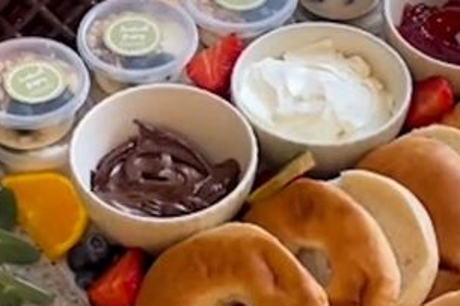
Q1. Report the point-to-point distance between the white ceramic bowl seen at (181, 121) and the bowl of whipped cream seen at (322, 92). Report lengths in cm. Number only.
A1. 8

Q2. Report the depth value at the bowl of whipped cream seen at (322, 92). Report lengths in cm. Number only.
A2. 144

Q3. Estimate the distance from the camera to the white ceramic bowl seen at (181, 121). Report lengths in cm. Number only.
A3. 144

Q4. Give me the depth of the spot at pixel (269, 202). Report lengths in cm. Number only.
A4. 139

